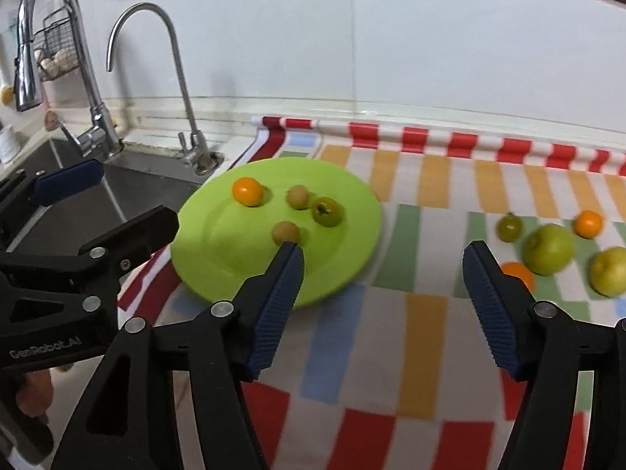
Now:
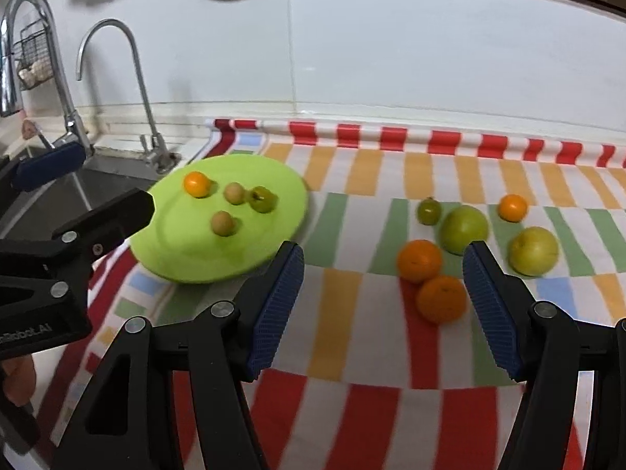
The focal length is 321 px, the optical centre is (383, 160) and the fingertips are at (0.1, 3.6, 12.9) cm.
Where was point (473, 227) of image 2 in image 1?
[562, 248]
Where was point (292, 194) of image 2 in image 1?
[361, 205]
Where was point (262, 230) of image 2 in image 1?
[330, 247]
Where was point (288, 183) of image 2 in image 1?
[354, 192]
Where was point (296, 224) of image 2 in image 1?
[373, 241]
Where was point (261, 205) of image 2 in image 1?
[327, 218]
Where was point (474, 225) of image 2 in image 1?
[564, 245]
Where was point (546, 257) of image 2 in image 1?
out of view
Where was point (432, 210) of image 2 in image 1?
[514, 227]
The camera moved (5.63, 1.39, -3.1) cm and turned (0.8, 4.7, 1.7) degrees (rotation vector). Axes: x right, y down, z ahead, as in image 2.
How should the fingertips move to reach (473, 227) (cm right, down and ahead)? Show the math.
Match in image 1: (562, 248)
Lens distortion: too large to triangulate
Depth ≈ 28.8 cm
Right of the camera ≈ 8.4 cm
Down from the camera ≈ 6.3 cm
Offset = (right, down, depth) − fingertips = (8.4, 6.3, 28.8) − (0.1, 3.6, 12.9) = (8.3, 2.7, 15.9) cm
Would the fingertips close on that exact spot? no
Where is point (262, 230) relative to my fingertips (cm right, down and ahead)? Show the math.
Match in image 1: (330, 247)
Lens distortion: too large to triangulate
Depth ≈ 31.6 cm
Right of the camera ≈ -12.7 cm
Down from the camera ≈ 7.4 cm
Offset = (right, down, depth) − fingertips = (-12.7, 7.4, 31.6) − (0.1, 3.6, 12.9) = (-12.8, 3.8, 18.7) cm
Would the fingertips close on that exact spot? no
